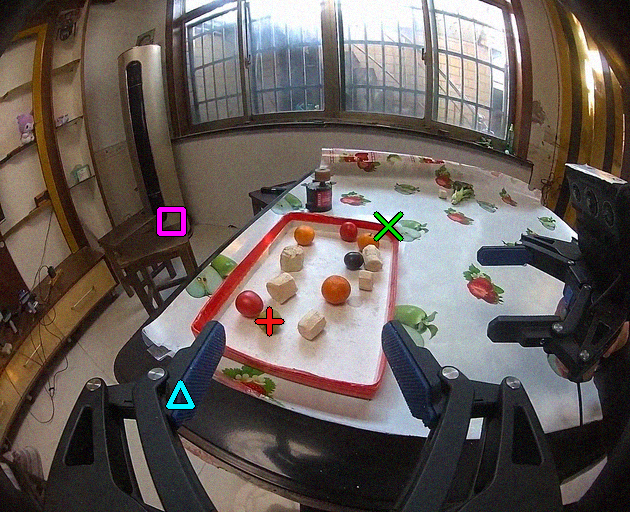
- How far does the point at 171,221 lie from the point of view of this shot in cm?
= 182.1
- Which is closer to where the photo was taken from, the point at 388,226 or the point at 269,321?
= point at 269,321
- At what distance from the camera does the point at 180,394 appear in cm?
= 6.6
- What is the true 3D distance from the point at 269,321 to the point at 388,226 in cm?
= 26.9
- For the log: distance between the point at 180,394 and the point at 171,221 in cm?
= 208.5
